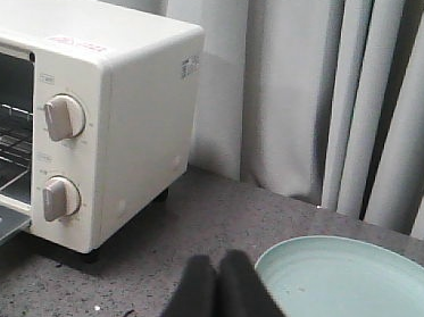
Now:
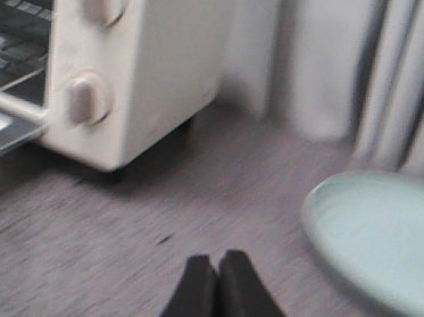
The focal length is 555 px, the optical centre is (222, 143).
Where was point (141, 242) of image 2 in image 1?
[110, 315]
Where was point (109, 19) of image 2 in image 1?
[74, 133]
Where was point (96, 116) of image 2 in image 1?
[69, 210]
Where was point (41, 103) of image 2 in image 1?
[26, 199]
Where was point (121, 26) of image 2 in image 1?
[83, 138]
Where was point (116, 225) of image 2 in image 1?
[90, 301]
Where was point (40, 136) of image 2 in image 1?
[26, 228]
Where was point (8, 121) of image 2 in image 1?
out of view
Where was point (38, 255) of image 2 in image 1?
out of view
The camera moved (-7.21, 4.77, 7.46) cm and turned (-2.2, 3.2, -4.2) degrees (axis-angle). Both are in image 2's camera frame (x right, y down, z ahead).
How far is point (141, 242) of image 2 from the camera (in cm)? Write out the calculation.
Match in image 1: (110, 315)
Lens distortion: small
With the camera's turn undone = (110, 315) rotated by (2.2, -3.2, 4.2) degrees = (67, 284)
Parallax in x = 67 - 141 = -74 px
Pixels from centre = 67 - 222 = -155 px
Depth = (focal length * move right - pixels from centre * move ahead) / parallax = (555 * (-7.21) - (-155) * 7.46) / (-74) = (-4001.55 - (-1156.3)) / (-74) = -2845.25 / (-74) = 38.4 cm
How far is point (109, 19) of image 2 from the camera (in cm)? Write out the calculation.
Match in image 1: (74, 133)
Lens distortion: small
With the camera's turn undone = (74, 133) rotated by (2.2, -3.2, 4.2) degrees = (42, 99)
Parallax in y = 99 - 19 = 80 px
Pixels from centre = 99 - 143 = -44 px
Depth = (focal length * move down - pixels from centre * move ahead) / parallax = (555 * 4.77 - (-44) * 7.46) / 80 = (2647.35 - (-328.24)) / 80 = 2975.59 / 80 = 37.2 cm
